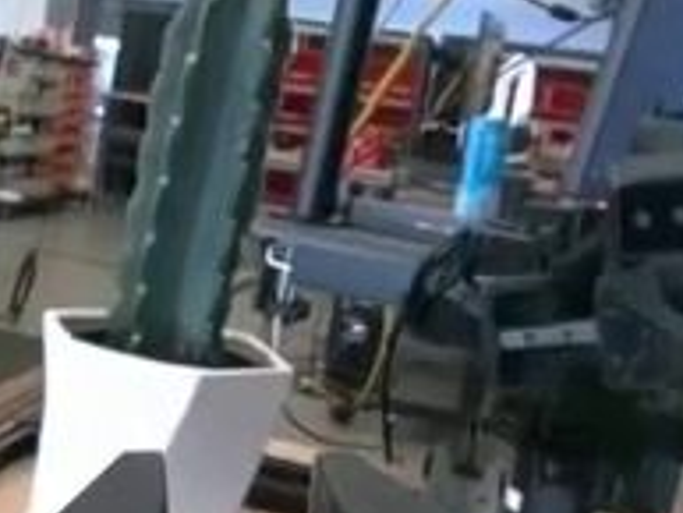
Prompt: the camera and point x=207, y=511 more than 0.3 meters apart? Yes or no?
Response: yes

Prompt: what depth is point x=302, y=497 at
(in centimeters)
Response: about 77.5 centimeters

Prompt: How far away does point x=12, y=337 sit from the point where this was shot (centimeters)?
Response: about 417.6 centimeters

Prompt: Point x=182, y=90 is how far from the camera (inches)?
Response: about 23.1 inches

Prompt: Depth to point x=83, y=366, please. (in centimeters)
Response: about 57.9 centimeters

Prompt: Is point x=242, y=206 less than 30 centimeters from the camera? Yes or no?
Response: no

